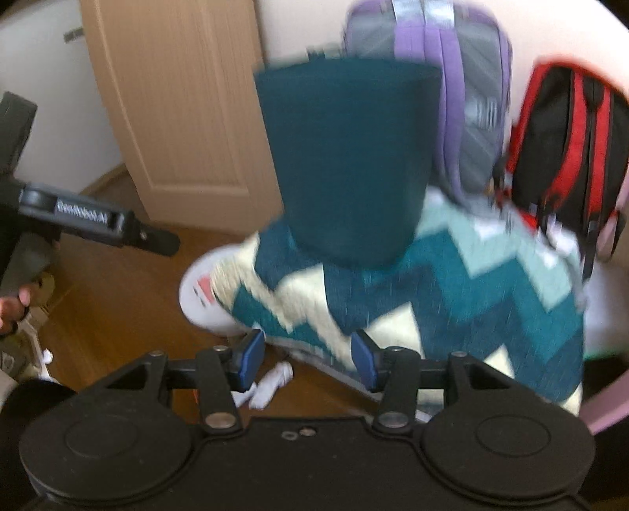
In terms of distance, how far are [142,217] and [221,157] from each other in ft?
2.543

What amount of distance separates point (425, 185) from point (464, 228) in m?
0.159

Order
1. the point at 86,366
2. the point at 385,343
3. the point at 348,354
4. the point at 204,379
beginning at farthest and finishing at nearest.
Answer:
the point at 86,366, the point at 348,354, the point at 385,343, the point at 204,379

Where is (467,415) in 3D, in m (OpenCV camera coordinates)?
(0.035, 0.034, 0.054)

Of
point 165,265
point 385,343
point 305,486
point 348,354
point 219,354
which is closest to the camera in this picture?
point 305,486

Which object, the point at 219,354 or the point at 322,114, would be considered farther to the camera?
the point at 322,114

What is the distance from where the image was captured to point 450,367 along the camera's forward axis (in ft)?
0.261

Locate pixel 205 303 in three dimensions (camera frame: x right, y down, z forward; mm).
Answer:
(-266, 97, 700)

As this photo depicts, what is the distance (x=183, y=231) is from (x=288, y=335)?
0.896 meters

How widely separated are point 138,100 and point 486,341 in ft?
4.012

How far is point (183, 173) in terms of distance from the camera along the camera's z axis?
1019 mm

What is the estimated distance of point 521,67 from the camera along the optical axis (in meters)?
0.383

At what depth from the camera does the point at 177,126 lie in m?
0.867

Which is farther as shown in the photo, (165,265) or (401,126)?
(165,265)

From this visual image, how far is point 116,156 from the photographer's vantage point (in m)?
1.893

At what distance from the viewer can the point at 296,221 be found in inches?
17.61

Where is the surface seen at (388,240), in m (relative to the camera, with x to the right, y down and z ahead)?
(0.105, -0.033, 0.391)

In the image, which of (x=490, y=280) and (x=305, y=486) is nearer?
(x=305, y=486)

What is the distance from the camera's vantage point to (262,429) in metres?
0.054

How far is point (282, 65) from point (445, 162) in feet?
1.073

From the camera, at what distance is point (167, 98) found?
78.9 cm

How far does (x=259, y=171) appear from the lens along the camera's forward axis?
0.906 metres

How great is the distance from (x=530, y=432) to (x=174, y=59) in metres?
1.042
